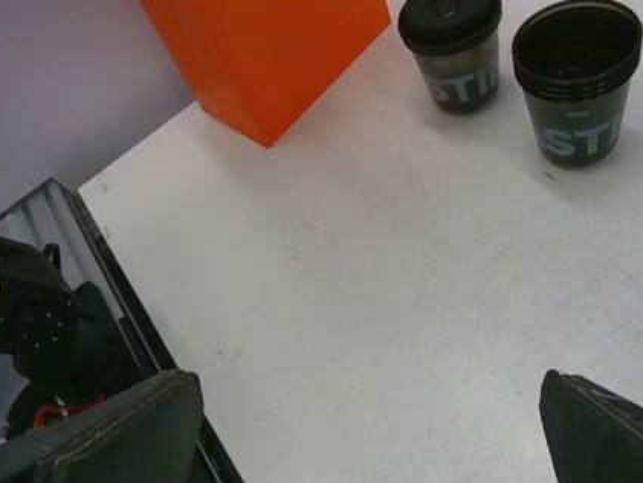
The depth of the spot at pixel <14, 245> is 19 inches.
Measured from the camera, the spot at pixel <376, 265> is 20 inches away.
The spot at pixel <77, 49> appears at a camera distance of 27 inches.
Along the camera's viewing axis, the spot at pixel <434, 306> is 18 inches out.
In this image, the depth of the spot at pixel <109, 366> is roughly 21 inches.
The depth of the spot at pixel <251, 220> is 23 inches.
